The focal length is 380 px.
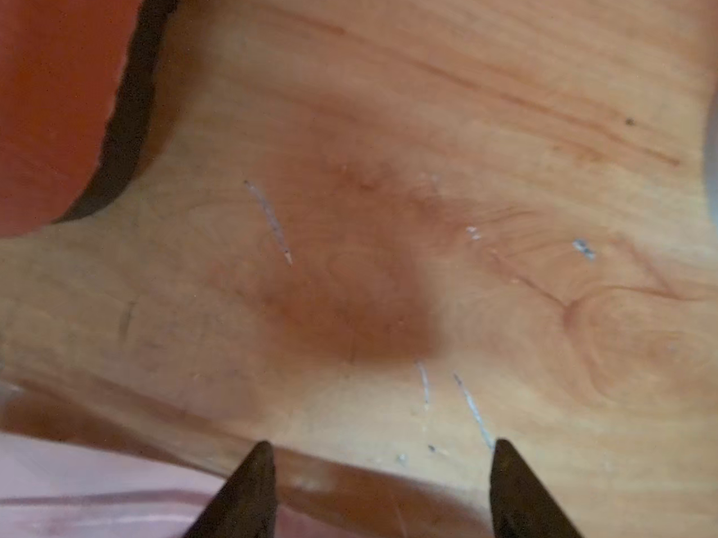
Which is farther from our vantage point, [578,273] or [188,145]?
[578,273]

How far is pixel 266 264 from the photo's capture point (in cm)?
11.1

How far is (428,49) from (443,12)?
0.013m

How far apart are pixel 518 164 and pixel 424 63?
0.043m

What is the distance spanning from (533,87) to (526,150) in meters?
0.020

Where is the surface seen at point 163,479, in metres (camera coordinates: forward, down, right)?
(0.111, 0.054, -0.053)

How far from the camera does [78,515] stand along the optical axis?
0.356 feet

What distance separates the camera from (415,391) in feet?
0.395

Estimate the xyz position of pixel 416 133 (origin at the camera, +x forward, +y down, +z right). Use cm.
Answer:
(11.6, -4.0, 1.8)

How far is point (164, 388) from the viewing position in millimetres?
109

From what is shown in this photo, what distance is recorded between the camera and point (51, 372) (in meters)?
0.105

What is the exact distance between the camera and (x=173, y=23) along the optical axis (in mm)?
103

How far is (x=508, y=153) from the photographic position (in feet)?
0.395

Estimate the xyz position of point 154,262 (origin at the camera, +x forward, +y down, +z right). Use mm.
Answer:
(106, -2, -55)

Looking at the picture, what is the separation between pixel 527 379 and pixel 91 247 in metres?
0.135

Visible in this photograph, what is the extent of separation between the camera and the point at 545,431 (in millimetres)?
128

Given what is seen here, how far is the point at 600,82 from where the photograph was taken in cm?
12.4

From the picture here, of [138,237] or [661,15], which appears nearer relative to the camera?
[138,237]

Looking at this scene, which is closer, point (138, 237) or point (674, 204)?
point (138, 237)

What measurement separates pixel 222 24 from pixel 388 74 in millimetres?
49

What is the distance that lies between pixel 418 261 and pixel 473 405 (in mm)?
48
